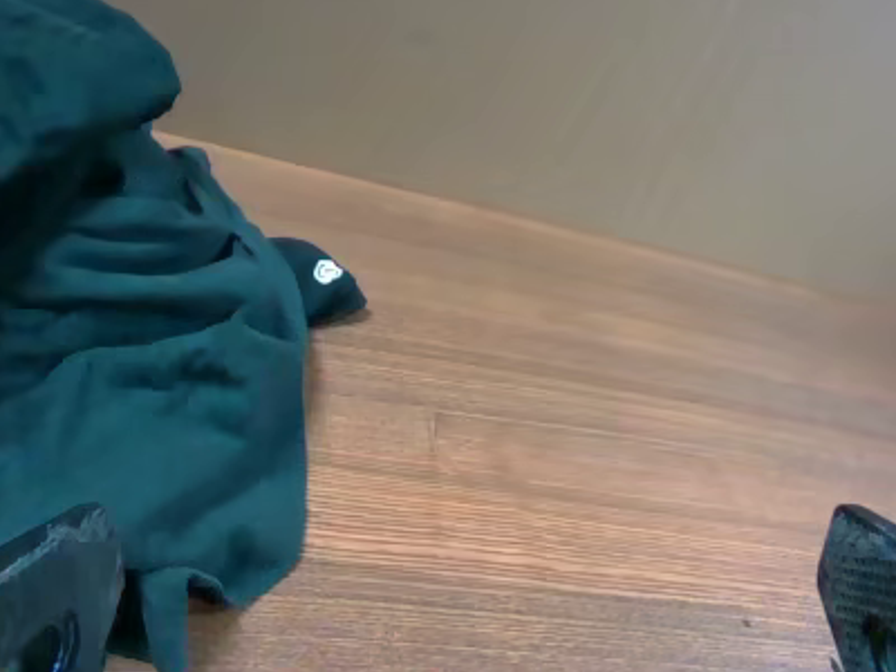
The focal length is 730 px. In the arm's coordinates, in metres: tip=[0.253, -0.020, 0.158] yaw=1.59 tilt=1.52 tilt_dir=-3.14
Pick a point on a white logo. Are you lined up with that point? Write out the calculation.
White logo: at (328, 272)
Spot straight below the gripper: below the picture
Gap right in the picture ≈ -0.045 m
Gap up in the picture ≈ 0.317 m
Picture right, in the arm's axes = (cos(yaw), sin(yaw)) = (cos(1.59), sin(1.59)) = (-0.019, 1.000)
Picture up, in the arm's axes = (-sin(yaw), cos(yaw)) = (-1.000, -0.019)
Move = gap right × picture right + gap up × picture up = -0.045 × (-0.019, 1.000) + 0.317 × (-1.000, -0.019) = (-0.316, -0.051) m
Goal = tip + move = (0.253, -0.020) + (-0.316, -0.051) = (-0.063, -0.071) m
Length of the move = √((-0.316)² + (-0.051)²) = 0.320 m
Lined up (within 0.02 m)? 0.320 ≥ 0.02, so no
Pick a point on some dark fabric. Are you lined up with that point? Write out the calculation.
Dark fabric: at (34, 308)
Spot straight below the gripper: below the picture
Gap right in the picture ≈ -0.141 m
Gap up in the picture ≈ 0.169 m
Picture right, in the arm's axes = (cos(yaw), sin(yaw)) = (cos(1.59), sin(1.59)) = (-0.019, 1.000)
Picture up, in the arm's axes = (-sin(yaw), cos(yaw)) = (-1.000, -0.019)
Move = gap right × picture right + gap up × picture up = -0.141 × (-0.019, 1.000) + 0.169 × (-1.000, -0.019) = (-0.166, -0.144) m
Goal = tip + move = (0.253, -0.020) + (-0.166, -0.144) = (0.087, -0.164) m
Length of the move = √((-0.166)² + (-0.144)²) = 0.220 m
Lined up (within 0.02 m)? 0.220 ≥ 0.02, so no
